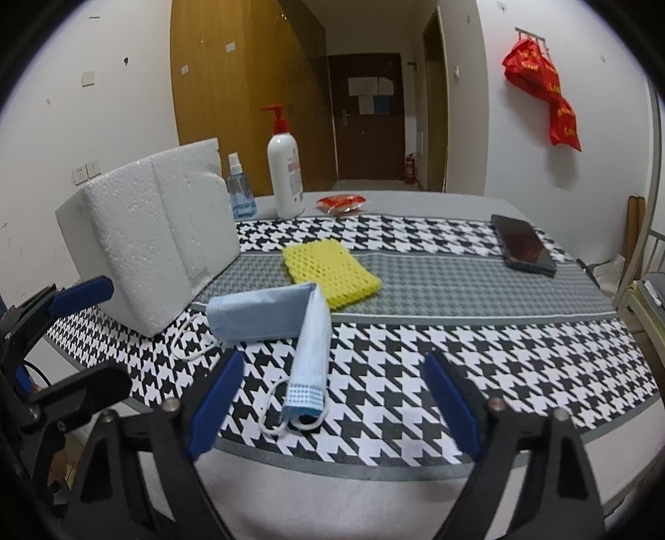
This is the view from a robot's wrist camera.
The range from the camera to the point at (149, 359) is 184 millimetres.
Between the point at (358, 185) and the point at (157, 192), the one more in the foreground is the point at (157, 192).
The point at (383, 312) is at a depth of 218 millimetres.
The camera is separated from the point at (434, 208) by 422 millimetres.
